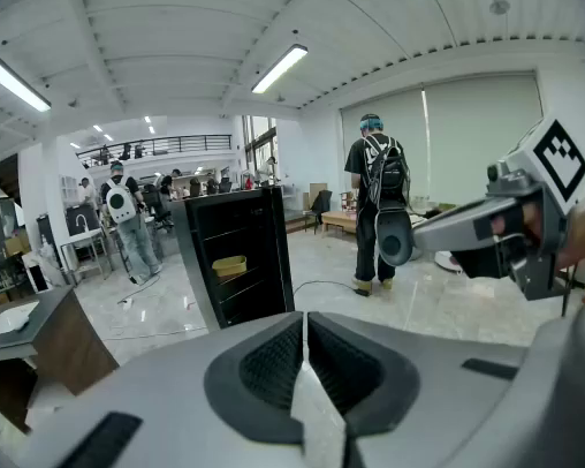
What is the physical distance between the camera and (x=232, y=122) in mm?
4727

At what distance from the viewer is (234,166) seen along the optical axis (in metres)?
5.105

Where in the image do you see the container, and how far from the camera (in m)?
(230, 268), 0.797 m

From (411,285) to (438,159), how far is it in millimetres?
2090

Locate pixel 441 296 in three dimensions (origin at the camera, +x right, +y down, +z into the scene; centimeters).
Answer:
(142.6, 61.9, 131.1)

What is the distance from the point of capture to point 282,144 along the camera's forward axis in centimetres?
460.5

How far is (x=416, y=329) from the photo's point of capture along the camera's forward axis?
1.071 metres

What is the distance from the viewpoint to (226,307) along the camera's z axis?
2.482 ft

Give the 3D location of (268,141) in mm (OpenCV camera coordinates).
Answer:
(-730, -2815, 4872)

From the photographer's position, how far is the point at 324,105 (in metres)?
3.339

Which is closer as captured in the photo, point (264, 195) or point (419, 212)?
point (264, 195)

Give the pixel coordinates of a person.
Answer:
(375, 205)

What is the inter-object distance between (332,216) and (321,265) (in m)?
1.197

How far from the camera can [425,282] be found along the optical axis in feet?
5.143

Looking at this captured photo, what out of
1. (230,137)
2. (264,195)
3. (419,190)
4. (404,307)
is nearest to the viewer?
(264,195)

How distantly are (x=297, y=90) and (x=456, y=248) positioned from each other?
13.552 feet

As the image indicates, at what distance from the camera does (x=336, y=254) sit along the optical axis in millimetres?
2537

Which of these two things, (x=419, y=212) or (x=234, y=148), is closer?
(x=419, y=212)

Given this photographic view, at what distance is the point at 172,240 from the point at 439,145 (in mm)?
5051
